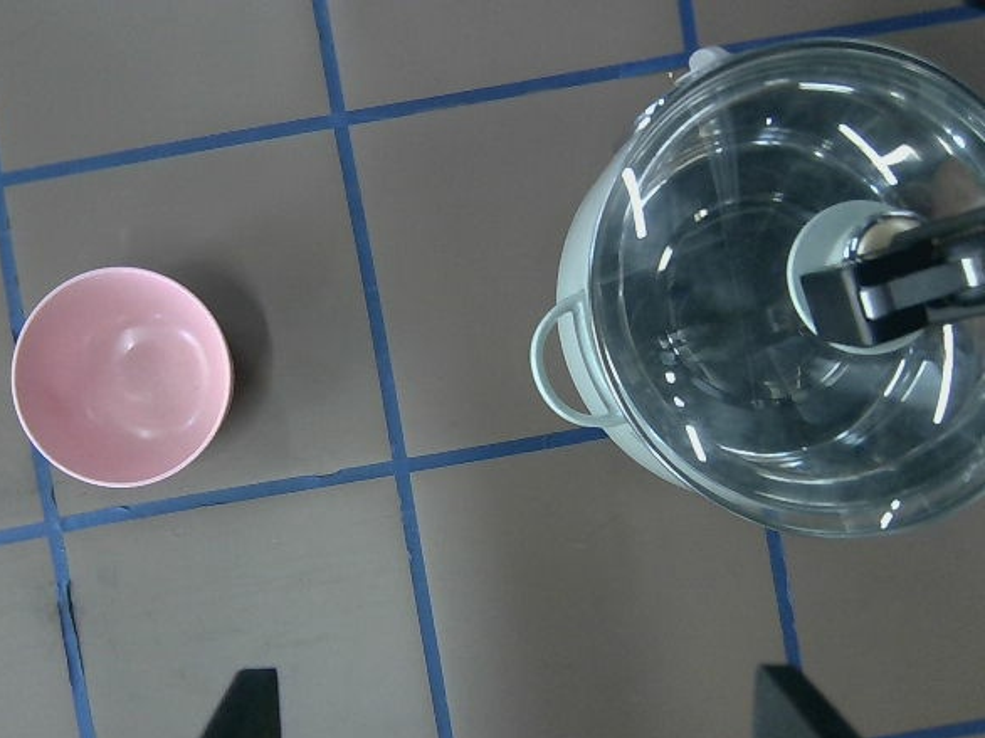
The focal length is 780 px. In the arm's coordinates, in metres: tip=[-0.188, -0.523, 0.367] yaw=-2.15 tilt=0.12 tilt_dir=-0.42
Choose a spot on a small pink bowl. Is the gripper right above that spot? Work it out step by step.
Small pink bowl: pixel (120, 370)
Spot straight below the gripper: (480, 495)
Error right in the picture ≈ -0.240 m
Error up in the picture ≈ 0.086 m
Picture right, in the arm's axes = (cos(yaw), sin(yaw)) = (cos(-2.15), sin(-2.15)) = (-0.547, -0.837)
Picture up, in the arm's axes = (-sin(yaw), cos(yaw)) = (0.837, -0.547)
Move = error right · picture right + error up · picture up = -0.240 · (-0.547, -0.837) + 0.086 · (0.837, -0.547) = (0.203, 0.154) m
Target = tip + move = (-0.188, -0.523) + (0.203, 0.154) = (0.015, -0.369) m
Distance to move = √(0.203² + 0.154²) = 0.255 m
Lined up (within 0.02 m)? 0.255 ≥ 0.02, so no
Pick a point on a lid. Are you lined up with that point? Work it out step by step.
Lid: pixel (762, 172)
Spot straight below the gripper: (480, 495)
Error right in the picture ≈ 0.165 m
Error up in the picture ≈ 0.197 m
Picture right, in the arm's axes = (cos(yaw), sin(yaw)) = (cos(-2.15), sin(-2.15)) = (-0.547, -0.837)
Picture up, in the arm's axes = (-sin(yaw), cos(yaw)) = (0.837, -0.547)
Move = error right · picture right + error up · picture up = 0.165 · (-0.547, -0.837) + 0.197 · (0.837, -0.547) = (0.075, -0.246) m
Target = tip + move = (-0.188, -0.523) + (0.075, -0.246) = (-0.113, -0.769) m
Distance to move = √(0.075² + (-0.246)²) = 0.257 m
Lined up (within 0.02 m)? 0.257 ≥ 0.02, so no
